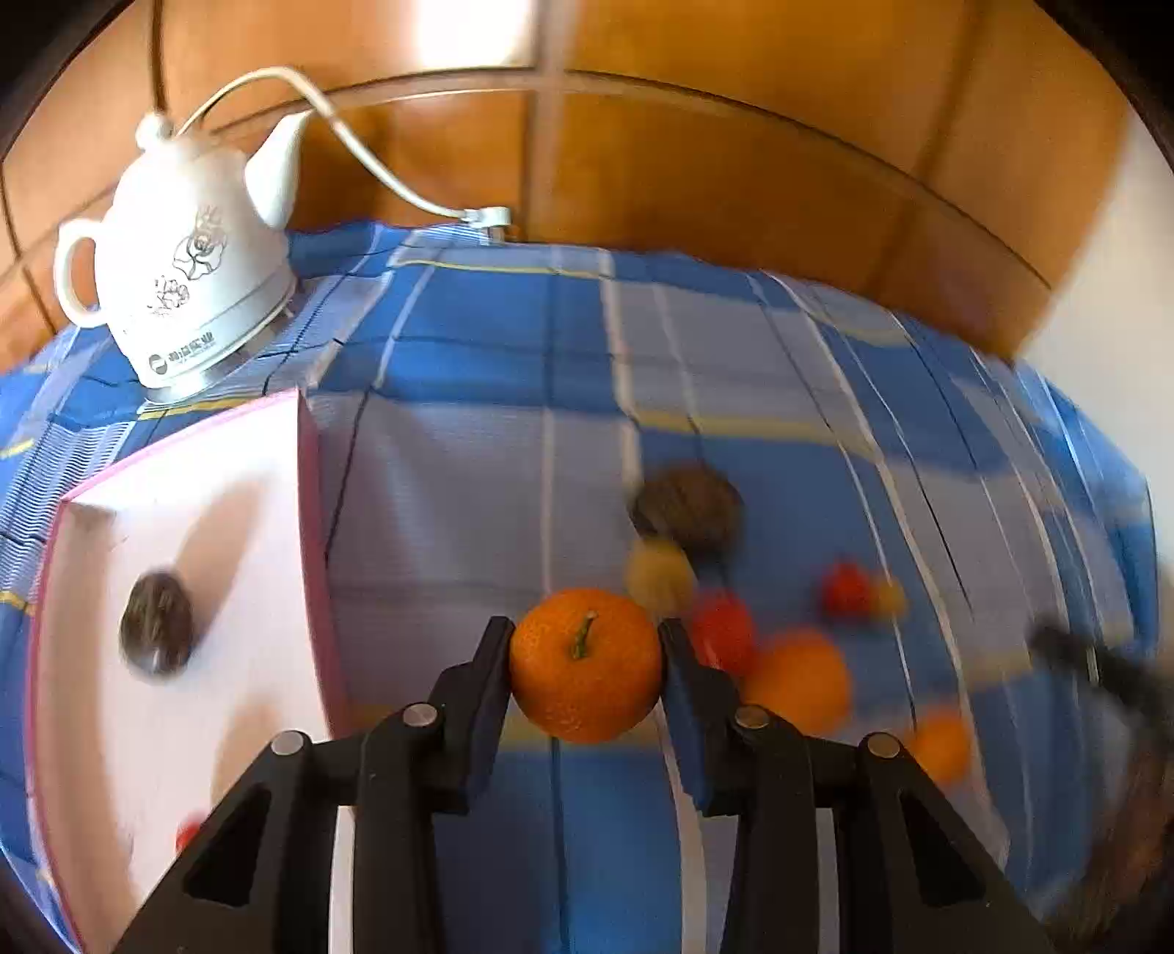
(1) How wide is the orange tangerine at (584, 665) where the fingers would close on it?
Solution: 1.4 inches
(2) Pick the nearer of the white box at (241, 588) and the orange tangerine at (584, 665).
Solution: the orange tangerine
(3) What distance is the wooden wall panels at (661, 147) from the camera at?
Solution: 11.4 inches
